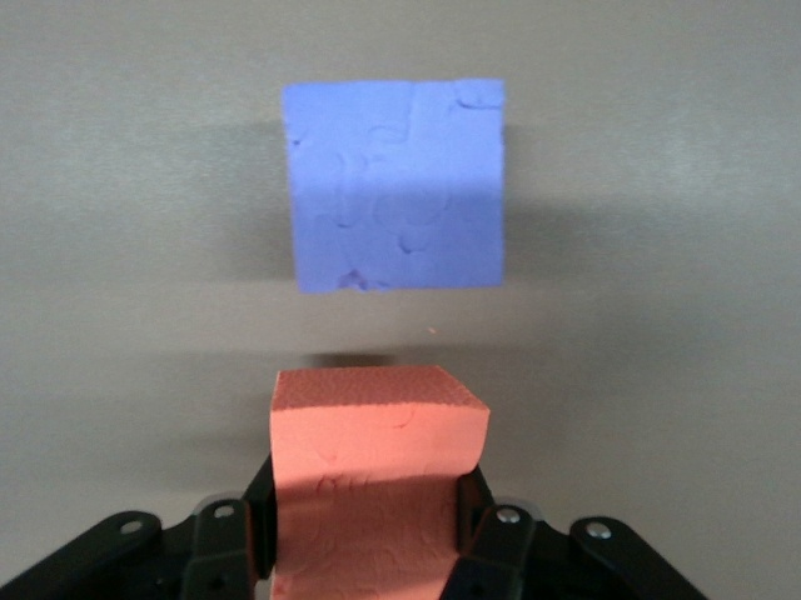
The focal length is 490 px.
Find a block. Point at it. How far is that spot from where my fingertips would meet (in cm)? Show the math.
Where the fingertips would meet: pixel (374, 488), depth: about 16.4 cm
Block: pixel (396, 161), depth: about 13.7 cm
Ahead = object depth - fingertip depth = 13.7 - 16.4 = -2.7 cm
Right of the fingertips: about 0.8 cm
Down from the fingertips: about -10.3 cm
Distance = sqrt(ahead^2 + right^2 + down^2) = sqrt((-2.7)^2 + 0.8^2 + (-10.3)^2) = 10.7 cm
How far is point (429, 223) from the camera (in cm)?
14.1
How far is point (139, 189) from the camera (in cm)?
18.7
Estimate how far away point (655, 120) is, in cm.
19.7
